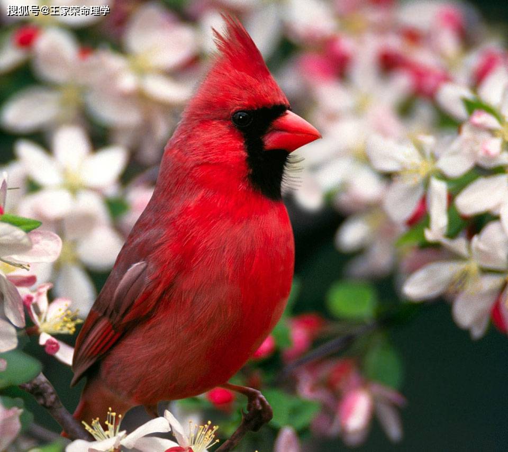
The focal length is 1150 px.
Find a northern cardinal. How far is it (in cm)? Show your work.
Position in the image: (199, 249)
Edges: (126, 410), (265, 68)
Size in the image = √((265 - 126)² + (410 - 68)²) = 369 px
Actual size ≈ 12.3 cm
Depth = focal length × actual size / size in the image = 1150 × 12.3 / 369 = 38.3 cm
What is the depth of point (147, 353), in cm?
38.0
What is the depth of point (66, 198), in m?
0.483
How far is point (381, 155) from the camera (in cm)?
47.3
